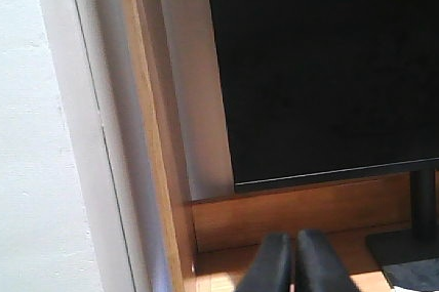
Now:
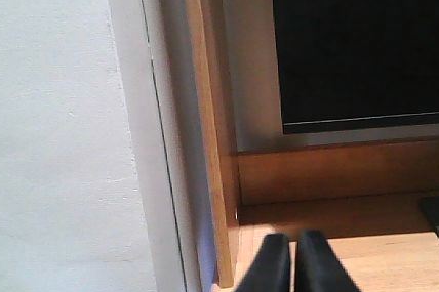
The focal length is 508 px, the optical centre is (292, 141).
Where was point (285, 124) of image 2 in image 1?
[237, 183]
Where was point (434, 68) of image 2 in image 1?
[372, 125]
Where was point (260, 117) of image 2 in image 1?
[211, 166]
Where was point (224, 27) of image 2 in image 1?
[172, 84]
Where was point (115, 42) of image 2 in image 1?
[66, 123]
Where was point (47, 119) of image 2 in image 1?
[0, 200]
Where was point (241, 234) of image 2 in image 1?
[198, 285]
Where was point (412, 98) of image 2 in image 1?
[354, 154]
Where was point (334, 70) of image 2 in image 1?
[281, 131]
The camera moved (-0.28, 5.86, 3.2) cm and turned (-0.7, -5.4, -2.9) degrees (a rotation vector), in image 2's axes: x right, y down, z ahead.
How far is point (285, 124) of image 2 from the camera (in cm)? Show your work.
Same point in image 1: (237, 183)
Lens distortion: small
Corrected for the turn = (237, 183) rotated by (0.7, 5.4, 2.9) degrees = (283, 175)
Disparity in y = 175 - 124 = 51 px
Pixels from centre = 175 - 141 = 34 px
Depth = (focal length × move down - pixels from centre × move ahead) / disparity = (508 × 5.86 - 34 × 3.2) / 51 = (2976.88 - 108.8) / 51 = 2868.08 / 51 = 56.2 cm
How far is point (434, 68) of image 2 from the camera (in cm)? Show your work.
Same point in image 1: (372, 125)
Lens distortion: small
Corrected for the turn = (372, 125) rotated by (0.7, 5.4, 2.9) degrees = (423, 124)
Disparity in y = 124 - 68 = 56 px
Pixels from centre = 124 - 141 = -17 px
Depth = (focal length × move down - pixels from centre × move ahead) / disparity = (508 × 5.86 - (-17) × 3.2) / 56 = (2976.88 - (-54.4)) / 56 = 3031.28 / 56 = 54.1 cm
